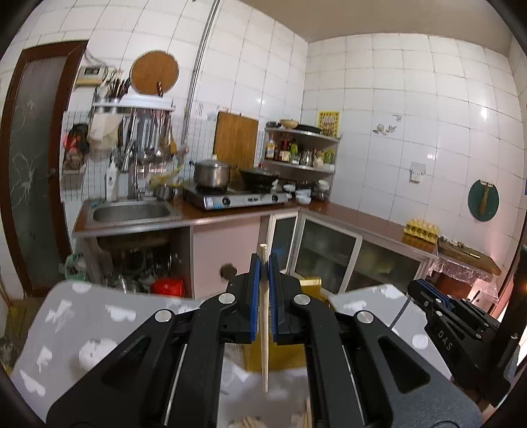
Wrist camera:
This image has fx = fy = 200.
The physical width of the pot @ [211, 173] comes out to 0.23 m.
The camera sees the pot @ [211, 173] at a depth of 1.22 m.
